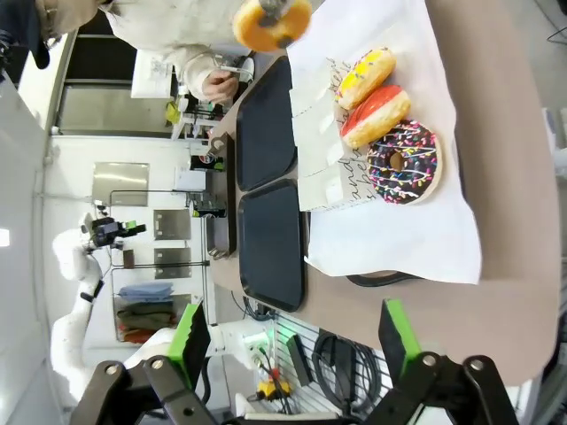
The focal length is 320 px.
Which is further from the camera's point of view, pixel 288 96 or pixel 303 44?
pixel 288 96

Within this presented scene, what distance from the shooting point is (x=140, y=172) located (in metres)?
3.84

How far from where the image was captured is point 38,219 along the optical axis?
3.14 metres

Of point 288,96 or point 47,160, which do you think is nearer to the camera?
point 288,96

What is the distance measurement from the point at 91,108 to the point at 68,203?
1.31 metres

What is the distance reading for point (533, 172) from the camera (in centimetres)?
22.5

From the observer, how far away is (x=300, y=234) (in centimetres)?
58.8

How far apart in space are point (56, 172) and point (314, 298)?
416.9cm

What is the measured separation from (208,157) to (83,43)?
437.7 centimetres

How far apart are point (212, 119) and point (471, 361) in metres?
3.24

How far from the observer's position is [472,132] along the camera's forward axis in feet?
0.93

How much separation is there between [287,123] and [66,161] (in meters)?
4.01

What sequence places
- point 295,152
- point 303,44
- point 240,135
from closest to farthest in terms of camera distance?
point 303,44, point 295,152, point 240,135

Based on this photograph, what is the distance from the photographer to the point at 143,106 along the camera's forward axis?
3899 millimetres

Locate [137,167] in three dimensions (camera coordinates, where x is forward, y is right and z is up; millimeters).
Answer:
(3827, -1894, 661)

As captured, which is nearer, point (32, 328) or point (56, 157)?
point (32, 328)

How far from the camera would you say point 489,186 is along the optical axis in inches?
10.63

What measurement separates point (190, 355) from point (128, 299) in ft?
13.04

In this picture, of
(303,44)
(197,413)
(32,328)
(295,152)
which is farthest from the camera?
(32,328)

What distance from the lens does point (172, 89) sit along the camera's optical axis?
9.127ft

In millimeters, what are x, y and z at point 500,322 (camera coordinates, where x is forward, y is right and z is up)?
(252, 211, -102)

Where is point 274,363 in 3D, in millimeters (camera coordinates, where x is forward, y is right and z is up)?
(1006, -34, -487)

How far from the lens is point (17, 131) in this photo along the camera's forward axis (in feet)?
8.38
